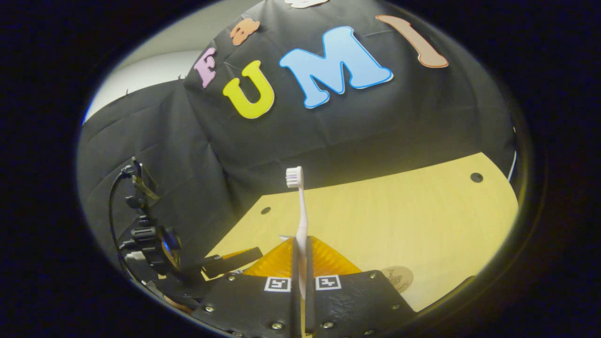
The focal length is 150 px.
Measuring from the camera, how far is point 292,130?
2.111ft

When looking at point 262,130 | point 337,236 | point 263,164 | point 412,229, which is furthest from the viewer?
point 263,164

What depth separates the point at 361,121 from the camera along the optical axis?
0.468m

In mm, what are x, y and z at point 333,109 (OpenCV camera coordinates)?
(119, -265, 496)

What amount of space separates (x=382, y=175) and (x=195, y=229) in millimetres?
1241

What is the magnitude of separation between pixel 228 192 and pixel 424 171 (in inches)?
42.02

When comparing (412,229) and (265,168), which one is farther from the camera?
(265,168)

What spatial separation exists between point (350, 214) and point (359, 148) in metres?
0.282

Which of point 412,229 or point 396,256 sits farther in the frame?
point 412,229

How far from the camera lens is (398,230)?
0.271 metres

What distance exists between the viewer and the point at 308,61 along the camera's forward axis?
0.411m

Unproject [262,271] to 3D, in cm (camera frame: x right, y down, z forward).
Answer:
(-2.6, 7.4, 7.9)

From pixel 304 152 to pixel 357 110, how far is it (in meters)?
0.322

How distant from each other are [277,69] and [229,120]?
1.443ft

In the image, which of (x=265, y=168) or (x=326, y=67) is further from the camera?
(x=265, y=168)

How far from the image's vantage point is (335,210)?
1.540ft

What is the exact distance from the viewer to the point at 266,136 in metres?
0.723

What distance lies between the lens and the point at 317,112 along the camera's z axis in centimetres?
54.0

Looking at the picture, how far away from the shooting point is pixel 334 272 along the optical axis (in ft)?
0.252

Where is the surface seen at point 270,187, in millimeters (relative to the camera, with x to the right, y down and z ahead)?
(-179, 93, 882)

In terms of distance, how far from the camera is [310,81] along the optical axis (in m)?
0.468

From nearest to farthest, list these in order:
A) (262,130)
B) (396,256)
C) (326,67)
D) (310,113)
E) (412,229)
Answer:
(396,256)
(412,229)
(326,67)
(310,113)
(262,130)

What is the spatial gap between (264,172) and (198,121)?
648mm
